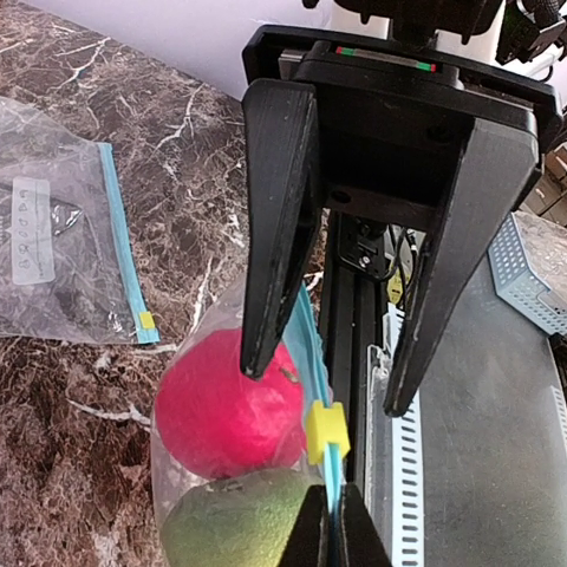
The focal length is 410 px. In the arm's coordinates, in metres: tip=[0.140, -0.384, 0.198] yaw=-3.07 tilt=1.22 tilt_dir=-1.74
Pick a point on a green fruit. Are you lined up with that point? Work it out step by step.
Green fruit: at (233, 522)
Spot straight below the gripper: (277, 515)
Offset right in the picture ≈ -0.011 m
Offset up in the picture ≈ -0.003 m
Picture right, in the arm's axes = (cos(yaw), sin(yaw)) = (cos(-3.07), sin(-3.07)) = (-0.997, -0.072)
Picture up, in the arm's axes = (-sin(yaw), cos(yaw)) = (0.072, -0.997)
Move = offset right · picture right + offset up · picture up = -0.011 · (-0.997, -0.072) + (-0.003) · (0.072, -0.997) = (0.011, 0.004) m
Target = tip + move = (0.140, -0.384) + (0.011, 0.004) = (0.151, -0.380) m
Length of the move = √(0.011² + 0.004²) = 0.012 m
Lined up (within 0.02 m)? 0.012 < 0.02, so yes
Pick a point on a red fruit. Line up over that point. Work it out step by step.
Red fruit: at (225, 424)
Spot straight below the gripper: (277, 515)
Offset right in the picture ≈ -0.012 m
Offset up in the picture ≈ 0.038 m
Picture right, in the arm's axes = (cos(yaw), sin(yaw)) = (cos(-3.07), sin(-3.07)) = (-0.997, -0.072)
Picture up, in the arm's axes = (-sin(yaw), cos(yaw)) = (0.072, -0.997)
Move = offset right · picture right + offset up · picture up = -0.012 · (-0.997, -0.072) + 0.038 · (0.072, -0.997) = (0.015, -0.037) m
Target = tip + move = (0.140, -0.384) + (0.015, -0.037) = (0.155, -0.421) m
Length of the move = √(0.015² + (-0.037)²) = 0.040 m
Already lined up (within 0.02 m)? 0.040 ≥ 0.02, so no
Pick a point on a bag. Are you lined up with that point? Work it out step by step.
Bag: at (44, 265)
Spot straight below the gripper: (277, 515)
Offset right in the picture ≈ -0.141 m
Offset up in the picture ≈ 0.162 m
Picture right, in the arm's axes = (cos(yaw), sin(yaw)) = (cos(-3.07), sin(-3.07)) = (-0.997, -0.072)
Picture up, in the arm's axes = (-sin(yaw), cos(yaw)) = (0.072, -0.997)
Move = offset right · picture right + offset up · picture up = -0.141 · (-0.997, -0.072) + 0.162 · (0.072, -0.997) = (0.152, -0.151) m
Target = tip + move = (0.140, -0.384) + (0.152, -0.151) = (0.292, -0.535) m
Length of the move = √(0.152² + (-0.151)²) = 0.214 m
Lined up (within 0.02 m)? 0.214 ≥ 0.02, so no
